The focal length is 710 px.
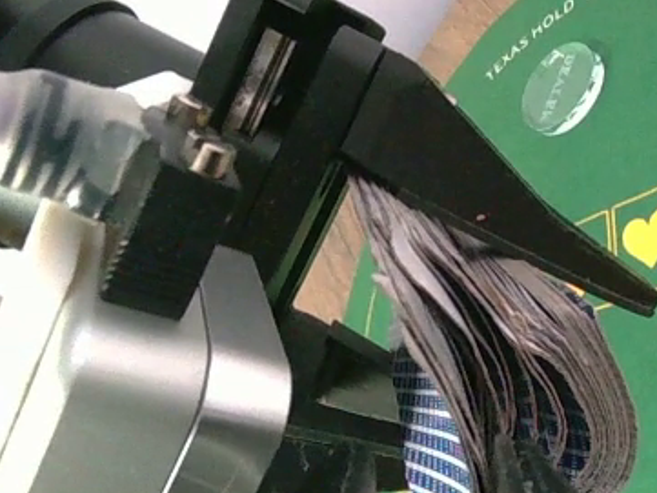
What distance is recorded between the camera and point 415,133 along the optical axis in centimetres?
12.3

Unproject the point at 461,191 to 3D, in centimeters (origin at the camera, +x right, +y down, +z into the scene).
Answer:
(2.4, -1.0, 12.7)

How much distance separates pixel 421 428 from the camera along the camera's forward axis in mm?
125

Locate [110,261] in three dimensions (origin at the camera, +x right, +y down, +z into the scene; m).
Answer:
(-0.021, 0.001, 0.073)

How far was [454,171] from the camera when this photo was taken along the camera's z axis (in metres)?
0.126

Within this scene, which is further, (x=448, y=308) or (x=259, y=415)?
(x=448, y=308)

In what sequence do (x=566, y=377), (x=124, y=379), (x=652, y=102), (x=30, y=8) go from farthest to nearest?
1. (x=652, y=102)
2. (x=30, y=8)
3. (x=566, y=377)
4. (x=124, y=379)

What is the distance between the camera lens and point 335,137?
0.401 ft

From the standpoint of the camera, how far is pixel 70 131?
7.2cm

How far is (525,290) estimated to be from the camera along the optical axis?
121 millimetres

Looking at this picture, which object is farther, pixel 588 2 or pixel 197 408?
pixel 588 2

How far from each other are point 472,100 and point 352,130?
1.400ft

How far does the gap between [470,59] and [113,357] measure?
0.522 m

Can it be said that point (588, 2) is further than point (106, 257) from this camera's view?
Yes

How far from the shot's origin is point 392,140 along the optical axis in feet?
0.402

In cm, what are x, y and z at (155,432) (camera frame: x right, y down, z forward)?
(-1.7, 1.8, 7.2)

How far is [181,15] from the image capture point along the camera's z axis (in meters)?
0.649

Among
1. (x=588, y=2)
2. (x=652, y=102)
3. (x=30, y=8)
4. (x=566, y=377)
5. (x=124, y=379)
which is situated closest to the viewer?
(x=124, y=379)

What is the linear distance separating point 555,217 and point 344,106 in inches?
1.85

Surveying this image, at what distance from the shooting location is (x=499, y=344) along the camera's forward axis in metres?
0.118

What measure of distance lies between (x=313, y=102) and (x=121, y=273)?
59 mm

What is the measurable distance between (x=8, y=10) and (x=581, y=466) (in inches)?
5.35

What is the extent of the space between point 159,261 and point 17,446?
22 mm
